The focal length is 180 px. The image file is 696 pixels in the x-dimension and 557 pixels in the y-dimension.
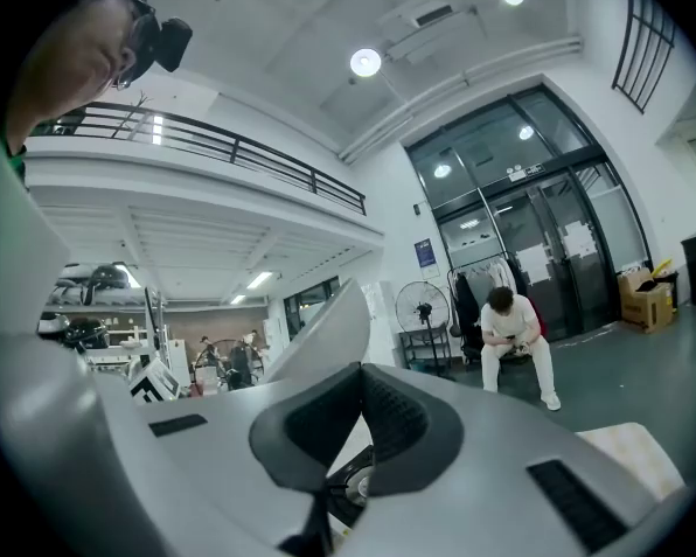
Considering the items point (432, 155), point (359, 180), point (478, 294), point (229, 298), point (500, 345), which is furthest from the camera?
point (229, 298)

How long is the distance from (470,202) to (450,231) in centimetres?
67.9

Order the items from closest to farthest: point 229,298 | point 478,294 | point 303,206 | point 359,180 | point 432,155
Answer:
point 303,206
point 478,294
point 432,155
point 359,180
point 229,298

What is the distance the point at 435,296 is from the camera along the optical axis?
2405mm

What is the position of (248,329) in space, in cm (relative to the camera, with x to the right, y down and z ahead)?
(-389.1, 199.4, 630.2)

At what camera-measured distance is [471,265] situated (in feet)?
8.953

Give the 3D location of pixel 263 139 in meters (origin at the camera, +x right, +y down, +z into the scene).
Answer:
(-1.556, -2.469, 2.523)

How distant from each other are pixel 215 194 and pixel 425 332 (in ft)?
10.679

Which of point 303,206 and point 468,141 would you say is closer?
point 303,206

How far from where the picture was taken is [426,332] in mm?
2527

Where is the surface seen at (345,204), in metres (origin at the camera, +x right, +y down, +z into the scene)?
(-0.073, -1.540, 3.523)

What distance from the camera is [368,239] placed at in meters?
3.248

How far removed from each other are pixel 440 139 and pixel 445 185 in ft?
4.180

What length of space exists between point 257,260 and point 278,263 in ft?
3.346

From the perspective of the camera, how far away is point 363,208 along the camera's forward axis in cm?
387.8

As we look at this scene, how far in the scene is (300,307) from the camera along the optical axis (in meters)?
5.997

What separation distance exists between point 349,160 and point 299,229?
3029 mm

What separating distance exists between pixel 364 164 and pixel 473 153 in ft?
8.532

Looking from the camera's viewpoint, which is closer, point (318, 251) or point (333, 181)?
point (333, 181)

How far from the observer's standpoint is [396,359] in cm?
290.8

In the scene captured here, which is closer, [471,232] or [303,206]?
[303,206]

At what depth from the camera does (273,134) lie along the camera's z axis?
272.0cm

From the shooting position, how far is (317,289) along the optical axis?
5499mm
